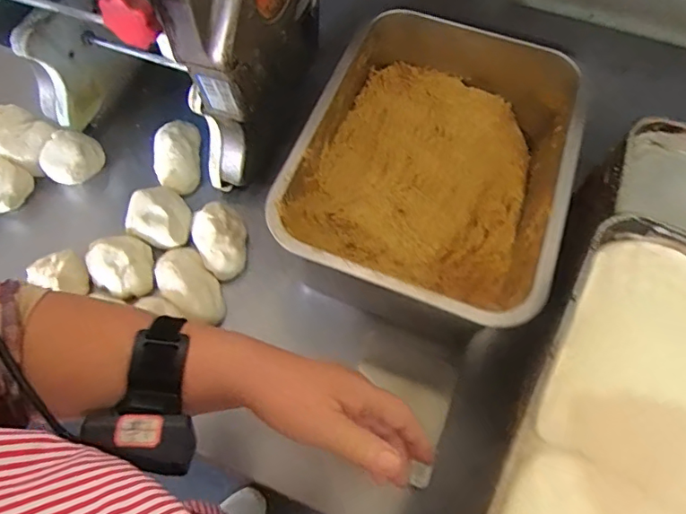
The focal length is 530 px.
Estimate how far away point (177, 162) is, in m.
0.667
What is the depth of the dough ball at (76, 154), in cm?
67.3
